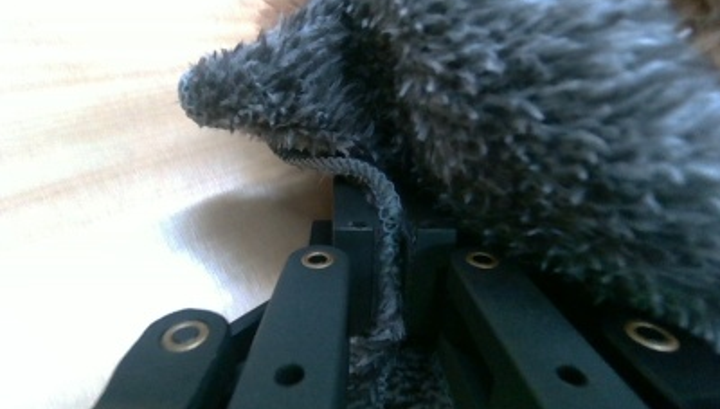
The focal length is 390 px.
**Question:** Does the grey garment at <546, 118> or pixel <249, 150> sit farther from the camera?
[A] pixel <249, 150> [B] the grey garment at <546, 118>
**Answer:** [A]

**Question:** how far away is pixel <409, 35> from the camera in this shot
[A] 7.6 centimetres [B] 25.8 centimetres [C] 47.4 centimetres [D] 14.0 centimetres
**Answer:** [A]

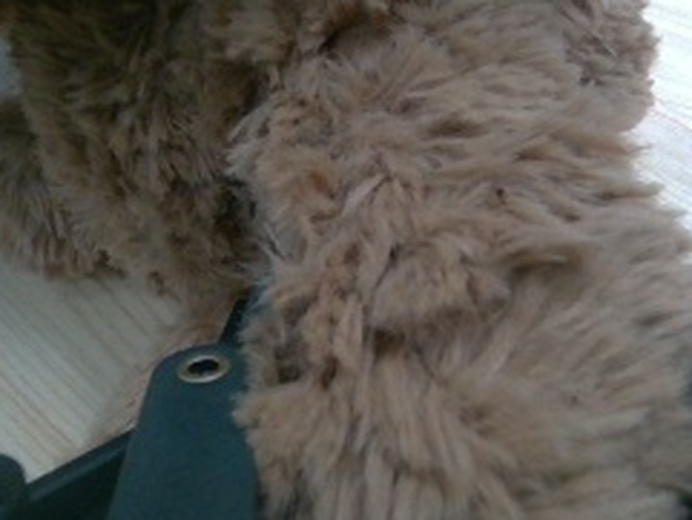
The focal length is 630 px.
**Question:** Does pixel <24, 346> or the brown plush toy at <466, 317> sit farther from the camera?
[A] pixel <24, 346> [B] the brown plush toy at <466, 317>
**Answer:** [A]

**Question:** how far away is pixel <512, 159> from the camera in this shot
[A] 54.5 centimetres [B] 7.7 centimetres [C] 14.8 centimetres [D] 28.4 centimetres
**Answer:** [B]

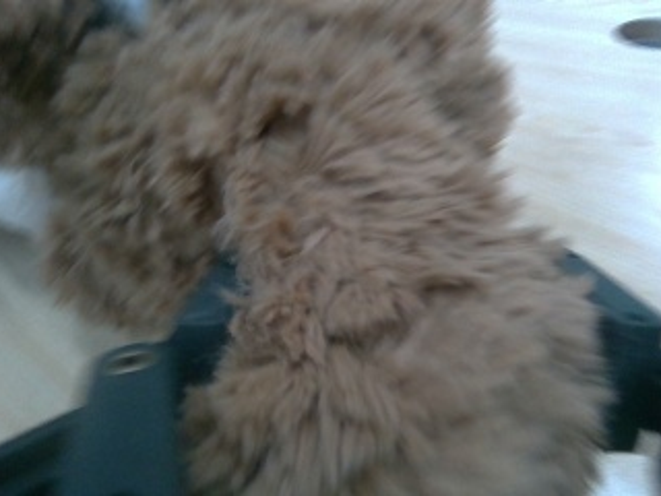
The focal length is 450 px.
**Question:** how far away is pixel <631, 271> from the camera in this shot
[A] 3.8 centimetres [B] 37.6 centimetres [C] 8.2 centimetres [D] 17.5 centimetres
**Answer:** [D]

